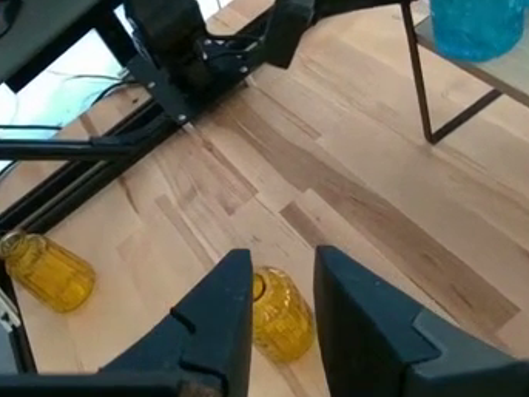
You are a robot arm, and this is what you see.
<question>How wide do my fingers need to spread to hold the yellow vase at (45, 268)?
A: 3.5 inches
B: 1.4 inches
C: 2.2 inches</question>
<answer>C</answer>
<question>Okay, and how long is the yellow vase at (45, 268)?
A: 8.2 inches
B: 4.5 inches</question>
<answer>B</answer>
